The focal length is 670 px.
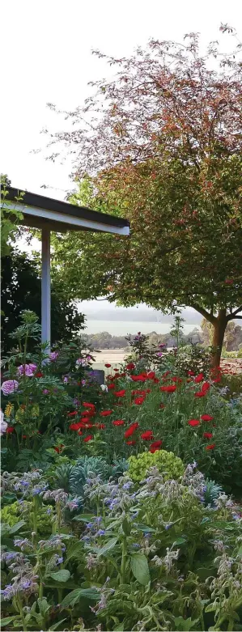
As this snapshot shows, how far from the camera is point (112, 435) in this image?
4672mm

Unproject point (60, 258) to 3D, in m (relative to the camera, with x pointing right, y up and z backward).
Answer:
(-1.12, 1.06, -12.46)

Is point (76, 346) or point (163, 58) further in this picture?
point (163, 58)

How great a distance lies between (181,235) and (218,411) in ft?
16.8

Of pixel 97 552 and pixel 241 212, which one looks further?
pixel 241 212

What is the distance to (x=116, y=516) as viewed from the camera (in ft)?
8.27

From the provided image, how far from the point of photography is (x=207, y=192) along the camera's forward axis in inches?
383

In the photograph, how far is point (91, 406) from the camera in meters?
4.79

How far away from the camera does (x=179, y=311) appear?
12.1 meters

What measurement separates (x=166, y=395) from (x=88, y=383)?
669 mm

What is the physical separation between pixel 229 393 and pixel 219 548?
23.1ft

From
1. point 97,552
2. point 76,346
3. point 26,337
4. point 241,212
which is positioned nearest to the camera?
point 97,552

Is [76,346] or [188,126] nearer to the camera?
[76,346]

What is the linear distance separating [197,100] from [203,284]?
2889mm

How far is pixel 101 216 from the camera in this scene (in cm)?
724

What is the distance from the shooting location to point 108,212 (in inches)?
502

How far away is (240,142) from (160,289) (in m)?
2.72

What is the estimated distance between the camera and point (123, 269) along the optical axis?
35.9ft

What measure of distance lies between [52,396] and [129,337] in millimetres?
5474

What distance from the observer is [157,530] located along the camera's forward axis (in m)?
2.55

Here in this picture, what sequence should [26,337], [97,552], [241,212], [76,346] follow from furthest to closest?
1. [241,212]
2. [76,346]
3. [26,337]
4. [97,552]

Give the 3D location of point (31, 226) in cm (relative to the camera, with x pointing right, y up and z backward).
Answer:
(-102, 103, -771)

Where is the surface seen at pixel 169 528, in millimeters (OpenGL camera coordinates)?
(186, -811, -2574)
